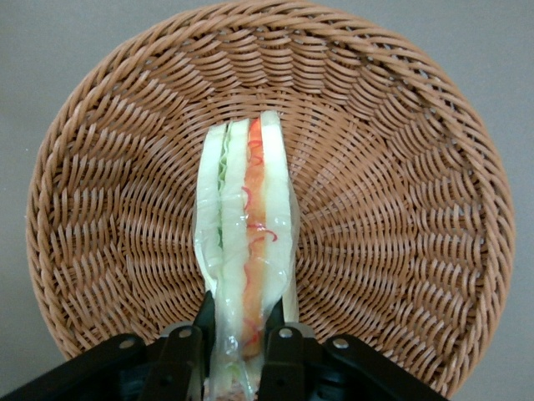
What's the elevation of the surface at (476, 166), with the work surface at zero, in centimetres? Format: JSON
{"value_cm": 6.2}

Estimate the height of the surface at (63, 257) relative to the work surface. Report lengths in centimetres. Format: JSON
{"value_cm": 4.3}

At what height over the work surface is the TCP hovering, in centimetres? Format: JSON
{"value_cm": 8.9}

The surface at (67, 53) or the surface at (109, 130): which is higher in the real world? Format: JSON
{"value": "surface at (109, 130)"}

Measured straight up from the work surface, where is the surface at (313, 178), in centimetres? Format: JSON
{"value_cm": 1.5}

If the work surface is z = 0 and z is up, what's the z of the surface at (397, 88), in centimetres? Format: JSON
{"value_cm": 4.8}

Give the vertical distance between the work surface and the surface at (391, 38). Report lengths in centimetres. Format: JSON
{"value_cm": 5.8}

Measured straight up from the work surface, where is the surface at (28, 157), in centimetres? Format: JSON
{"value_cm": 0.0}

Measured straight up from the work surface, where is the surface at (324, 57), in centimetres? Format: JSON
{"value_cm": 4.2}

